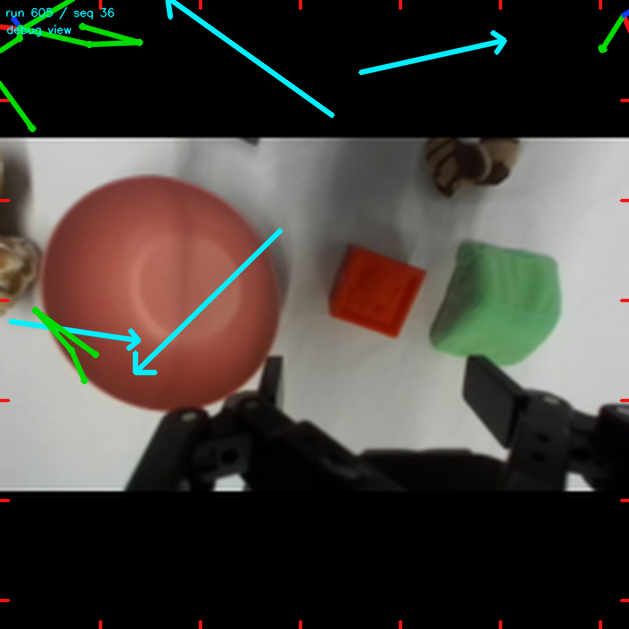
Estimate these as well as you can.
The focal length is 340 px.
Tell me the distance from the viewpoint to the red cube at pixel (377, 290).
Approx. 25.6 centimeters
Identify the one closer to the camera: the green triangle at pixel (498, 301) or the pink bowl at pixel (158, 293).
The green triangle
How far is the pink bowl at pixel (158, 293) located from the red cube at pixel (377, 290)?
Approx. 19.4 centimeters
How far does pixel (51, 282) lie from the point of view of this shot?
Approx. 25.5 centimeters
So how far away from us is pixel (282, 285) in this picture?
Approx. 30.5 centimeters
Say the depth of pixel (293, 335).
Approx. 31.6 centimeters
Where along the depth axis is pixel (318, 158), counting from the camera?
Approx. 27.9 centimeters
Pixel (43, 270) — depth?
Approx. 24.8 centimeters
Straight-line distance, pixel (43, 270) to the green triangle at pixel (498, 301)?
Approx. 33.6 centimeters
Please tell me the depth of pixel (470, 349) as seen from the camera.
Approx. 28.7 centimeters
